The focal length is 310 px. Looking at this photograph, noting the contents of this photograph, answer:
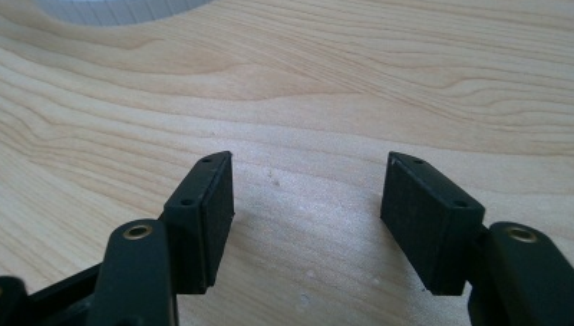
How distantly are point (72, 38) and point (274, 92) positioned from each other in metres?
0.123

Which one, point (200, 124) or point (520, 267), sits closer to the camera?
point (520, 267)

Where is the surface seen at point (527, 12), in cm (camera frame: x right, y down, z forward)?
(12.0, -7.5, 15.7)

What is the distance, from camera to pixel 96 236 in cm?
11.0

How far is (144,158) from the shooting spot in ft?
0.412

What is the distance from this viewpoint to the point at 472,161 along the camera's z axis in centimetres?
11.6

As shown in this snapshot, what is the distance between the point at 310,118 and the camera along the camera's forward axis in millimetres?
131

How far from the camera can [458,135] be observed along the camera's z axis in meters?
0.122

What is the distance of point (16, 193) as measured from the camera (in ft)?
0.397

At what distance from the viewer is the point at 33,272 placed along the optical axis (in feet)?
0.342

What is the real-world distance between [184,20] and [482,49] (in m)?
0.152

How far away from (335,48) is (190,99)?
74 millimetres

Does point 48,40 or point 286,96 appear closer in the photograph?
point 286,96

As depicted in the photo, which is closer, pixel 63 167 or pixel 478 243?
pixel 478 243

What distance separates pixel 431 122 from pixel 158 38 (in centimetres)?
14.2

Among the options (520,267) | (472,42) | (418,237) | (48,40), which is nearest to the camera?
(520,267)

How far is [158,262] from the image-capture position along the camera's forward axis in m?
0.057

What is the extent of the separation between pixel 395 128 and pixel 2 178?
0.161 metres

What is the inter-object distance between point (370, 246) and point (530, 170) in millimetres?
66

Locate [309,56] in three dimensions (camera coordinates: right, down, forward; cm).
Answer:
(1.1, -5.1, 15.0)

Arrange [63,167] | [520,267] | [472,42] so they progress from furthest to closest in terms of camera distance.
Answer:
1. [472,42]
2. [63,167]
3. [520,267]

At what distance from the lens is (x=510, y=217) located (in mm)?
104

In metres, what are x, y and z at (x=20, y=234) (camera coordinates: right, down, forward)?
(-0.098, 0.026, 0.112)
